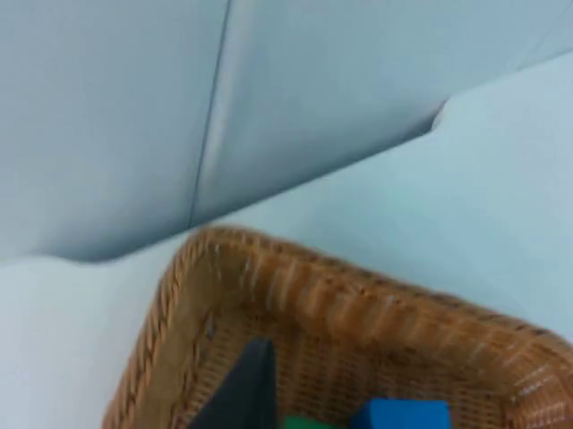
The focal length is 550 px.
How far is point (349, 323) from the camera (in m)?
0.392
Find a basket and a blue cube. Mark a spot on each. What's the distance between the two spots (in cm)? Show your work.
Basket: at (296, 287), depth ≈ 37.7 cm
Blue cube: at (400, 416), depth ≈ 33.2 cm
Gap in the image plane ≈ 9.5 cm
Depth gap = 37.7 - 33.2 = 4.5 cm
Straight-line distance = sqrt(gap in the image plane^2 + depth gap^2) = sqrt(9.5^2 + 4.5^2) = 10.5 cm
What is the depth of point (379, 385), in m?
0.394
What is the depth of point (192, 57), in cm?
30.4
